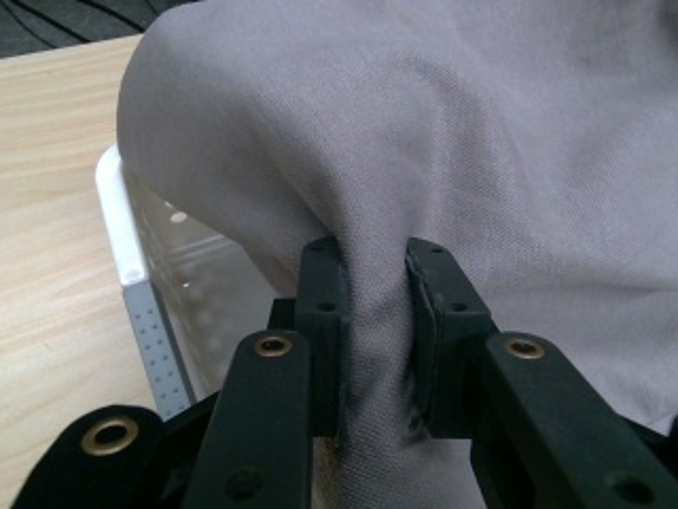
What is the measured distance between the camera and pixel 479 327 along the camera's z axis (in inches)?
3.04

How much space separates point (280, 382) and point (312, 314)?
0.053 feet

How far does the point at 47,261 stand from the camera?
25.1 cm

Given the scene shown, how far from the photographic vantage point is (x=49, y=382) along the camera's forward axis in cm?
22.6

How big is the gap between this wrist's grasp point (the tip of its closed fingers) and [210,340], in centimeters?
15.7

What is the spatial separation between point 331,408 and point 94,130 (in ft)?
0.927

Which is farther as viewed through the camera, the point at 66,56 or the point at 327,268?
the point at 66,56

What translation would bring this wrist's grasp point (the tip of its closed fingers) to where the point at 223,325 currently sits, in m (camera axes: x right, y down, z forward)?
(-0.071, 0.031, 0.136)

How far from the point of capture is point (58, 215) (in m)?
0.263

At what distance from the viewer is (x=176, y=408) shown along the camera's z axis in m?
0.153

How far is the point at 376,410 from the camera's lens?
0.086 metres

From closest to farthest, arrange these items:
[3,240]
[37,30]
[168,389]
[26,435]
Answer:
[168,389]
[26,435]
[3,240]
[37,30]

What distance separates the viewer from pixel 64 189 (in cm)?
27.1

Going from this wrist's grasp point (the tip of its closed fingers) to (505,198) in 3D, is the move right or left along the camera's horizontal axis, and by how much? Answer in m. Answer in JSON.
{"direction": "right", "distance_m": 0.032}

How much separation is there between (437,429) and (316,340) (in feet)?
0.090

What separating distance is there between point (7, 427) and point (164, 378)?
0.119 m

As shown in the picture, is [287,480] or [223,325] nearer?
[287,480]

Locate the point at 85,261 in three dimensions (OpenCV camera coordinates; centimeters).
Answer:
(-14.1, 0.4, 25.4)

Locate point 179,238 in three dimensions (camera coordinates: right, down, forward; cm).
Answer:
(-9.2, -0.9, 26.3)

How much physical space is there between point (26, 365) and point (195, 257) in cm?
9.9

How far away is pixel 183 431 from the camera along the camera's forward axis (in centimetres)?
6.5

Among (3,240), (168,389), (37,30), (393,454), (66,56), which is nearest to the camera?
(393,454)

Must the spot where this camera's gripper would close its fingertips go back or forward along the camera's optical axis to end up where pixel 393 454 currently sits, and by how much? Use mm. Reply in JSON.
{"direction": "back", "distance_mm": 29}

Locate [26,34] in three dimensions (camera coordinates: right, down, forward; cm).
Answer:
(-79.3, -55.7, 115.0)

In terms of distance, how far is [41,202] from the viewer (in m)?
0.265

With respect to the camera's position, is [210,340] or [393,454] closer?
[393,454]
